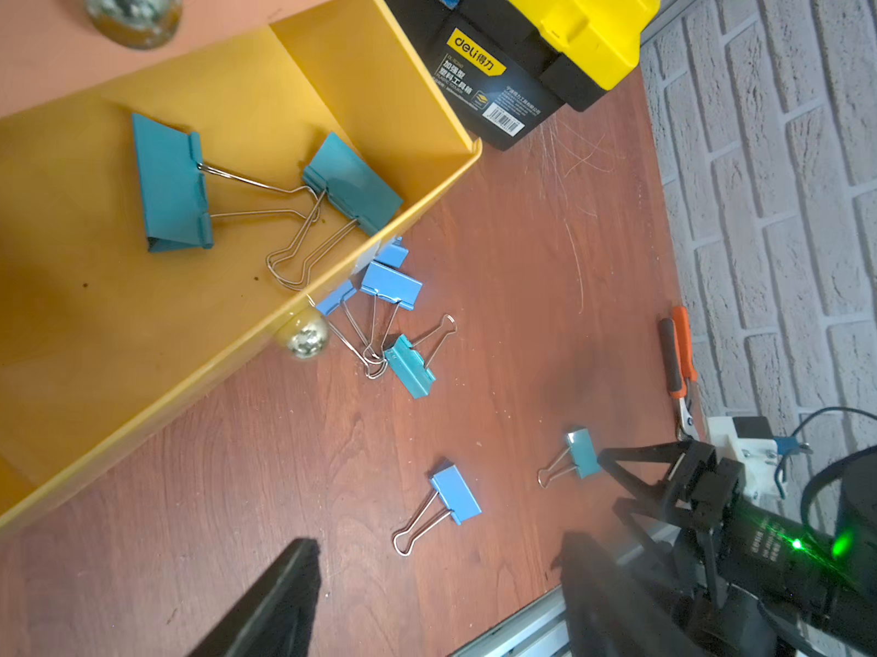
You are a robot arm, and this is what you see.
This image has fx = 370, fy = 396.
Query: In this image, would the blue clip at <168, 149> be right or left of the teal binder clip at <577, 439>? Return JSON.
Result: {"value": "left"}
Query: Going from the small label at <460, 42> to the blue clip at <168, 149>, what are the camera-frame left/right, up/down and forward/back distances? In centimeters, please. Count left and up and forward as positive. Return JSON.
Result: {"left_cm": 13.8, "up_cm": -15.1, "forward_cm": -14.1}
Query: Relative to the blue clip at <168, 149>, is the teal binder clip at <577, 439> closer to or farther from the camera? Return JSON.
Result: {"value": "farther"}
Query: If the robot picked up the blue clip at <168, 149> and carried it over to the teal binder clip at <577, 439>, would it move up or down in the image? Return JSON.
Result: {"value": "down"}
